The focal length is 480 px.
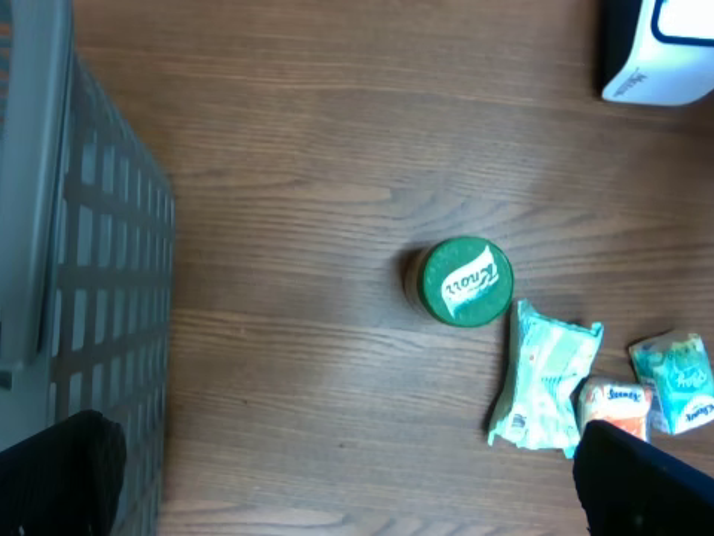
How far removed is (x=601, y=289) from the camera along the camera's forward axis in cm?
43.5

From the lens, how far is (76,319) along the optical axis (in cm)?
19.6

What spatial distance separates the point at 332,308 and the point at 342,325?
0.017 metres

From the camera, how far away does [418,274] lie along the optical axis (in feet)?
1.147

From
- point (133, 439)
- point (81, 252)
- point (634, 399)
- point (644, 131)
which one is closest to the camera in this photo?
point (81, 252)

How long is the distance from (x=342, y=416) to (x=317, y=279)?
120 mm

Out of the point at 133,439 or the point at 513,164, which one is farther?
the point at 513,164

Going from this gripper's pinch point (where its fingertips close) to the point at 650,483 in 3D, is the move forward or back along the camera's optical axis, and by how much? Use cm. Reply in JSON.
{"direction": "back", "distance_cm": 2.1}

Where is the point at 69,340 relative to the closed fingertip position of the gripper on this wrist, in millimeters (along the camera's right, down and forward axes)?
(-111, -5, 94)

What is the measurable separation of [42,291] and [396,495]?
13.85 inches

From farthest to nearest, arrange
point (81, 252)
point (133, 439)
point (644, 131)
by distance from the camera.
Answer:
1. point (644, 131)
2. point (133, 439)
3. point (81, 252)

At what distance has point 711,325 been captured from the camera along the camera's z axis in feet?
1.443

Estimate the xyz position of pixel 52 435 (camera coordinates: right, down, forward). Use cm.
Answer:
(-5.0, 2.8, 7.8)

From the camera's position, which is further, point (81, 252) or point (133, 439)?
point (133, 439)

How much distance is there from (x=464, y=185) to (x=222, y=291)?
0.763ft

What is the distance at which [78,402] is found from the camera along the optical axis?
0.200 m

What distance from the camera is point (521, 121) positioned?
0.438m

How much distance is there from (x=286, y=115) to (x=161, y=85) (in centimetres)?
11.4

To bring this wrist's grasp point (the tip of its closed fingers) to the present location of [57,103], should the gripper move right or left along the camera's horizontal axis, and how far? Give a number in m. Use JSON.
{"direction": "left", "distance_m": 0.091}

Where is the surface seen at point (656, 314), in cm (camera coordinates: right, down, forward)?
(26.9, 4.2, 43.7)

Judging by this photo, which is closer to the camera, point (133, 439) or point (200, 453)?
point (133, 439)

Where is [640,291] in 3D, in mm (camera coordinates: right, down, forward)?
(254, 21, 437)

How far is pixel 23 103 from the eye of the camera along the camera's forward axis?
14.5cm

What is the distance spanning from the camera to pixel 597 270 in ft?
1.430

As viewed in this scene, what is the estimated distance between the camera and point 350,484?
1.365ft

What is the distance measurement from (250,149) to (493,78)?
0.227 m

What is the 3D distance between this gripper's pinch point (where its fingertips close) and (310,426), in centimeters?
33.9
